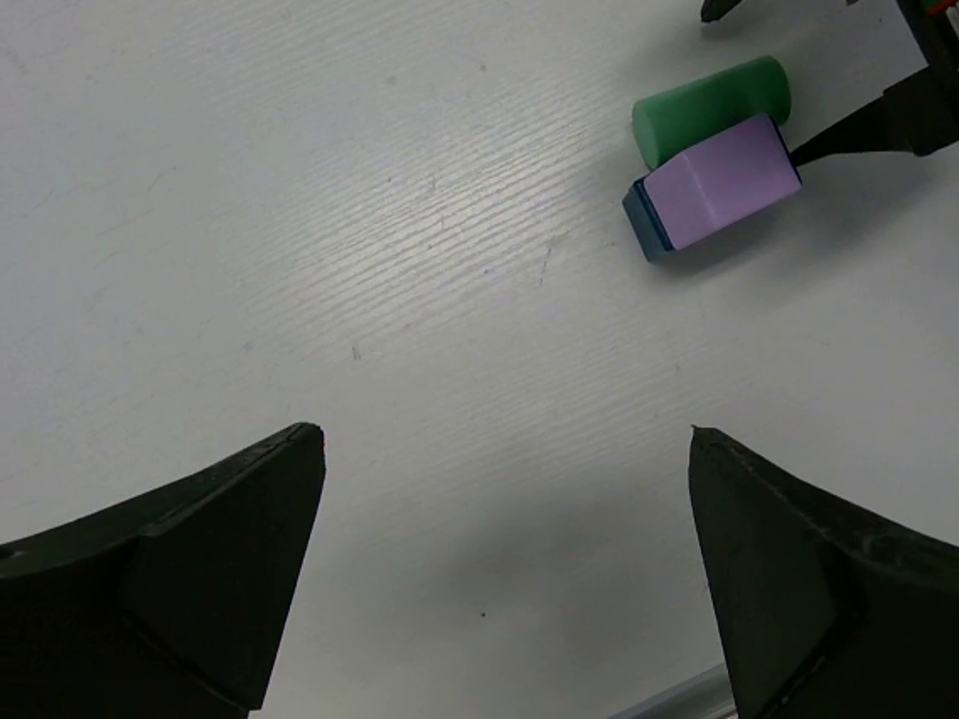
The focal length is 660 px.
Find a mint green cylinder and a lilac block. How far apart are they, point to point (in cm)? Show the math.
Mint green cylinder: at (686, 115), depth: about 26.5 cm
Lilac block: at (735, 174), depth: about 22.6 cm
Offset across the image: about 3.6 cm
Depth offset = 26.5 - 22.6 = 3.9 cm
Distance = sqrt(offset across the image^2 + depth offset^2) = sqrt(3.6^2 + 3.9^2) = 5.3 cm
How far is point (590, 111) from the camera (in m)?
0.293
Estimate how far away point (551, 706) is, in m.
0.303
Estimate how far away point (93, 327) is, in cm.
29.3
